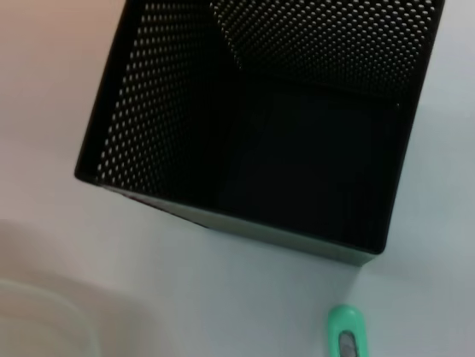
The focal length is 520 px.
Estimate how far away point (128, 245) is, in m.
0.235
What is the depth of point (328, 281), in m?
0.220
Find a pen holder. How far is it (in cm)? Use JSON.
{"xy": [257, 128], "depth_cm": 23.2}
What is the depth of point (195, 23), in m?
0.172
